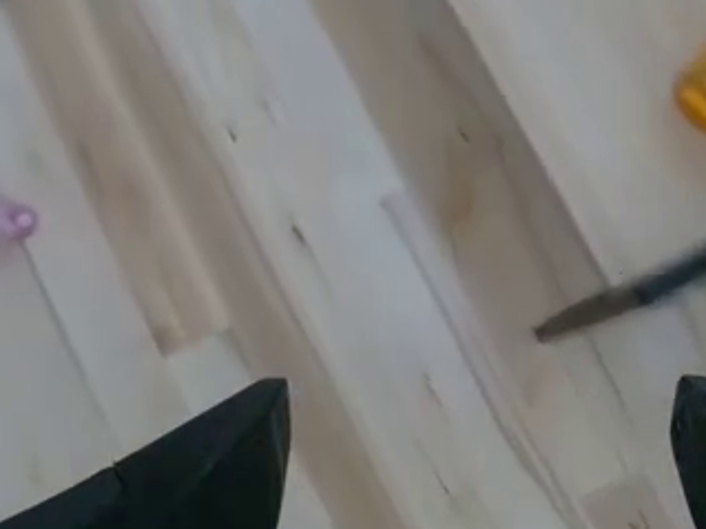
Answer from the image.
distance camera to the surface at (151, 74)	459 millimeters
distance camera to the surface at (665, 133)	286 millimeters
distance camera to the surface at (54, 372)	428 millimeters
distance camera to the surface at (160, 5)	467 millimeters
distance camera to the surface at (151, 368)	426 millimeters
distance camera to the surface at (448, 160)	441 millimeters
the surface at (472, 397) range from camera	415 millimeters
